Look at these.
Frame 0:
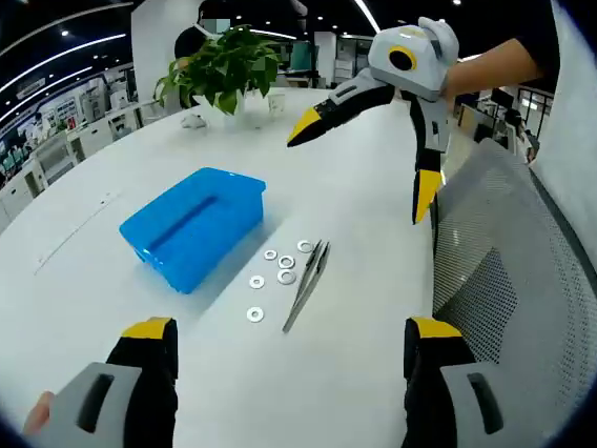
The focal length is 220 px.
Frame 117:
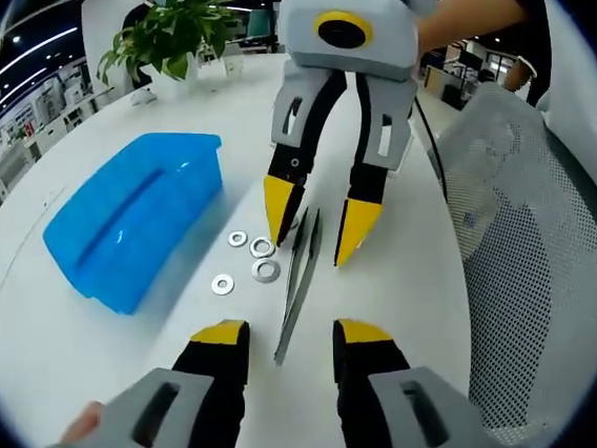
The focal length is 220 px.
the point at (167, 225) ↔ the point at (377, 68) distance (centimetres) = 17.5
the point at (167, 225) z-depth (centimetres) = 14.5
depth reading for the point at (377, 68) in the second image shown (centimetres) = 9.7
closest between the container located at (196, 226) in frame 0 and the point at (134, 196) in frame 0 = container located at (196, 226) in frame 0
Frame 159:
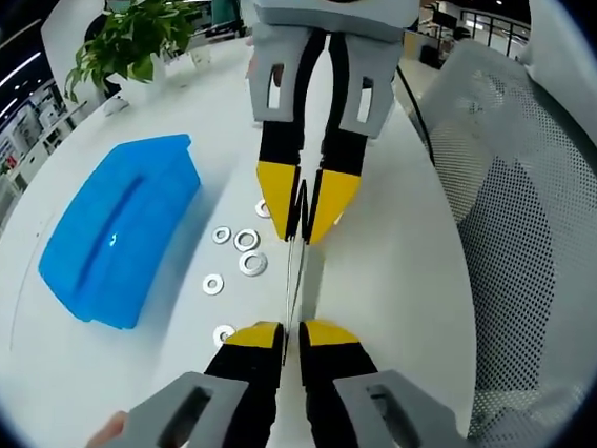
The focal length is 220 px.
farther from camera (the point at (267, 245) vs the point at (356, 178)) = point at (267, 245)
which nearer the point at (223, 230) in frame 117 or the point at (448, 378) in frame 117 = point at (448, 378) in frame 117
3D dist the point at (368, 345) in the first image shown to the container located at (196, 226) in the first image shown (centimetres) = 25.9
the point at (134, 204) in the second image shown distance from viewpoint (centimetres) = 19.0
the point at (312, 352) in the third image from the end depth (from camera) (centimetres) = 17.0
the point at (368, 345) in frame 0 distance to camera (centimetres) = 17.2
